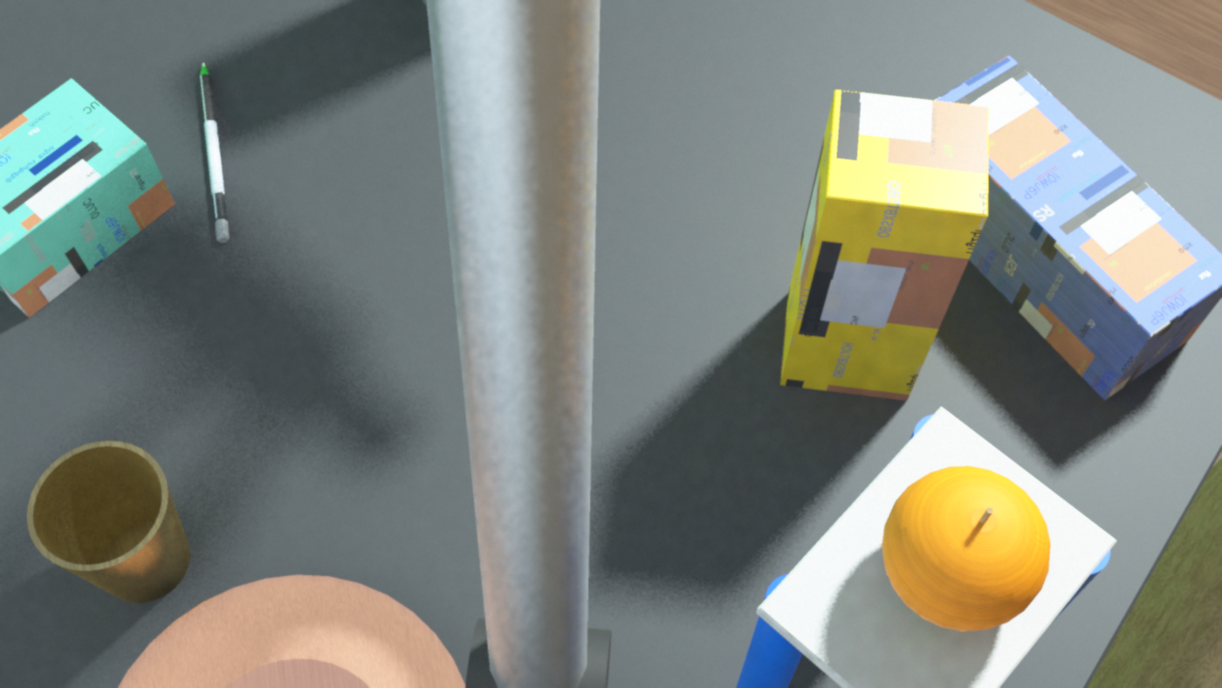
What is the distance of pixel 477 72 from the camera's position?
32.9cm

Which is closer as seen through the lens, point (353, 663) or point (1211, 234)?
point (353, 663)

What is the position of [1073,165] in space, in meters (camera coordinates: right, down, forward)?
(0.268, -0.104, 0.812)

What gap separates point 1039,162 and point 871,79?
0.547ft

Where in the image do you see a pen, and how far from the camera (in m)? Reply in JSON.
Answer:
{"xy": [214, 156], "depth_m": 0.902}

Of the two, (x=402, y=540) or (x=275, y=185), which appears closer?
(x=402, y=540)

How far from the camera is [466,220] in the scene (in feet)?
1.22

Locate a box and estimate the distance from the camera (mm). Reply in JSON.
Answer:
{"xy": [1083, 237], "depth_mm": 789}

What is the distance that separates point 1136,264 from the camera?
78.0 centimetres

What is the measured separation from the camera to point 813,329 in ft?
2.53

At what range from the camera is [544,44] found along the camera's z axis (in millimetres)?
323

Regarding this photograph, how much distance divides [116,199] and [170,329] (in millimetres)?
85

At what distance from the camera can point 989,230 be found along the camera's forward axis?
2.752 feet

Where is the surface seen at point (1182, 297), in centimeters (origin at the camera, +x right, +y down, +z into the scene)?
(31.5, -2.6, 77.1)

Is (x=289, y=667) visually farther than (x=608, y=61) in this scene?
No

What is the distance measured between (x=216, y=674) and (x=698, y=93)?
0.48 m

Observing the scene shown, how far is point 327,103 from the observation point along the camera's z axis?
3.058ft

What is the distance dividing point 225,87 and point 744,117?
1.139 feet

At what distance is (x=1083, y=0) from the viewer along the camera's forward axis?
2034mm
